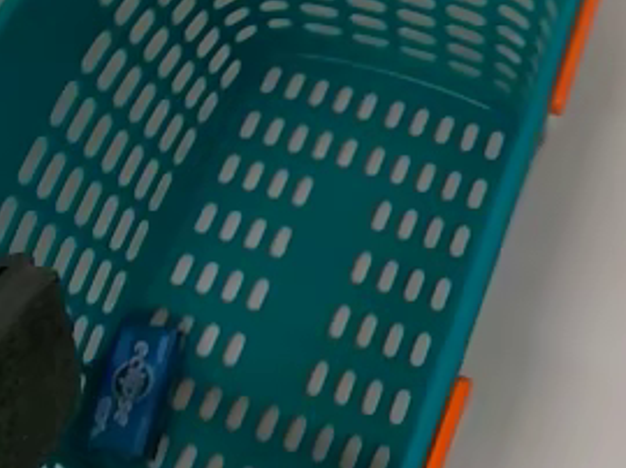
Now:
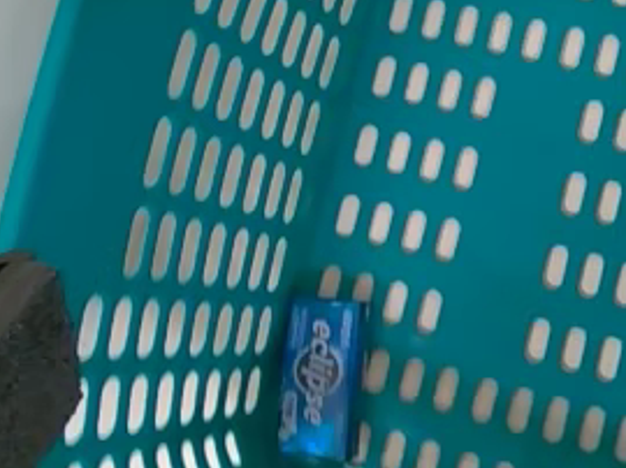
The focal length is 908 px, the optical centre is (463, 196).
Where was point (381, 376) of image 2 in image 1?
[185, 398]
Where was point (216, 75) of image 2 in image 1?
[89, 122]
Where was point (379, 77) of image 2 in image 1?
[224, 168]
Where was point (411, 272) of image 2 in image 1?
[224, 317]
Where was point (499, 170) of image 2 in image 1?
[306, 245]
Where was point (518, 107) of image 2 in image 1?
[327, 201]
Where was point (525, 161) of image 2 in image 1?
[327, 240]
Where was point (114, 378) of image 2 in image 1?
out of view
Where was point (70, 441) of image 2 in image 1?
out of view
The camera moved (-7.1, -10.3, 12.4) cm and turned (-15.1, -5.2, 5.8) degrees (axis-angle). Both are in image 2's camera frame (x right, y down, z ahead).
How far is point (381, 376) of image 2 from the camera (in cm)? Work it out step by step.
Match in image 1: (185, 398)
Lens distortion: small
Without the rotation = (185, 398) rotated by (15.1, 5.2, -5.8) degrees = (288, 176)
Disparity in y = 176 - 376 = -200 px
Pixels from centre = 176 - 196 = -20 px
Depth = (focal length * move down - pixels from centre * move ahead) / disparity = (908 * (-10.3) - (-20) * 12.4) / (-200) = (-9352.4 - (-248)) / (-200) = -9104.4 / (-200) = 45.5 cm
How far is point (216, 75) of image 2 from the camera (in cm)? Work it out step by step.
Match in image 1: (89, 122)
Lens distortion: small
Without the rotation = (89, 122) rotated by (15.1, 5.2, -5.8) degrees = (148, -87)
Disparity in y = -87 - 75 = -162 px
Pixels from centre = -87 - 196 = -283 px
Depth = (focal length * move down - pixels from centre * move ahead) / disparity = (908 * (-10.3) - (-283) * 12.4) / (-162) = (-9352.4 - (-3509.2)) / (-162) = -5843.2 / (-162) = 36.1 cm
